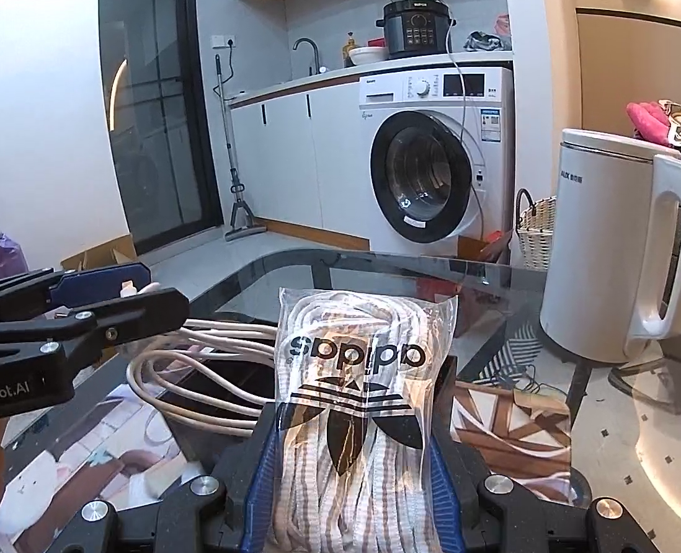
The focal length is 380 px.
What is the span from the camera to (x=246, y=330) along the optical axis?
0.196m

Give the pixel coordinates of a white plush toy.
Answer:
(28, 491)

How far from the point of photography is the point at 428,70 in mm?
1164

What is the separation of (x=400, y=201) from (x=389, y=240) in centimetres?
21.3

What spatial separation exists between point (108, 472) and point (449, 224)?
3.876 feet

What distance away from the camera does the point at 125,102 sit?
5.926 ft

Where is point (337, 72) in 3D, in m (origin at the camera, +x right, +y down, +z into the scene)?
(-0.018, -0.902, 1.508)

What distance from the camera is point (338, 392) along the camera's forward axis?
0.110 metres

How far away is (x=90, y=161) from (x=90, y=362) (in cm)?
152.2

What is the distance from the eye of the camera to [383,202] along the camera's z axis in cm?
146.9

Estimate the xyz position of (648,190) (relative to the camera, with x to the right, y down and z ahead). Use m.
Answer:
(0.264, -0.085, 0.244)

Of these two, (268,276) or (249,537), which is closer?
(249,537)

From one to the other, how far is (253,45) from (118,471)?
2.641 metres

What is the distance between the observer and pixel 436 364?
11.7cm

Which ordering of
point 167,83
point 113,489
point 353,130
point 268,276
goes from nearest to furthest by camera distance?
point 113,489
point 268,276
point 353,130
point 167,83

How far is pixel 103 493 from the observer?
0.229 m

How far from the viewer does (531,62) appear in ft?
3.080

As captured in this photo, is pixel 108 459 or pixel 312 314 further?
pixel 108 459

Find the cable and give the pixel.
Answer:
(190, 386)
